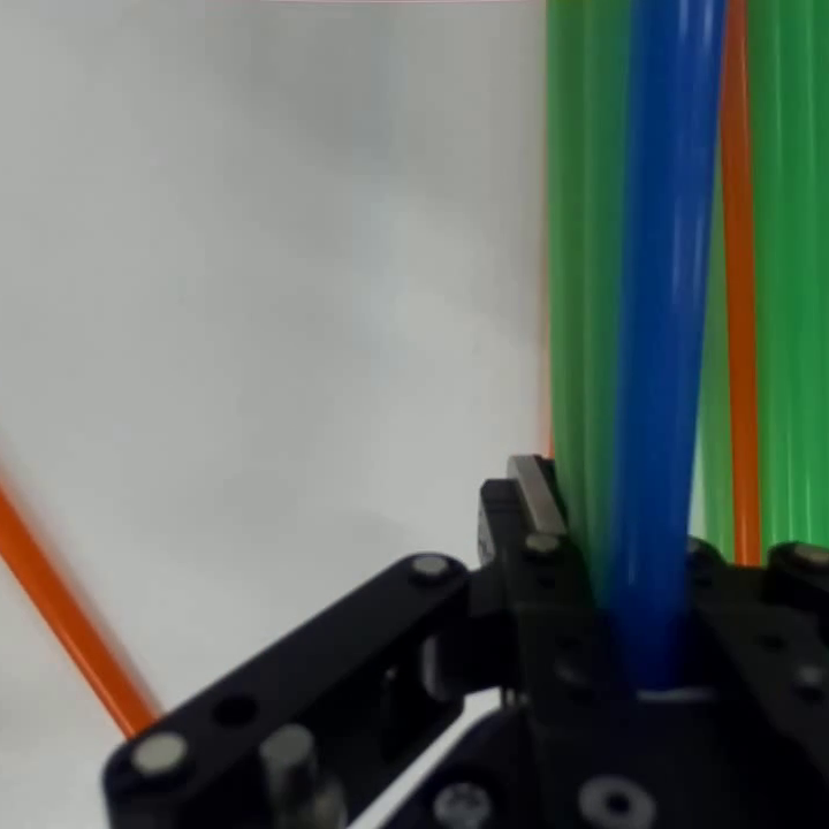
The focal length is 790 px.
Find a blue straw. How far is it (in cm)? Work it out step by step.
Location: (661, 372)
Edges: (620, 340), (702, 345)
Span in the image = √((702 − 620)² + (345 − 340)²) = 82 px
Actual span ≈ 1.0 cm
Distance from the camera = focal length × actual span / span in the image = 790 × 1.0 / 82 = 9.6 cm
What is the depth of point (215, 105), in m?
0.17
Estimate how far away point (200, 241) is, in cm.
18.3
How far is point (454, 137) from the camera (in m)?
0.19
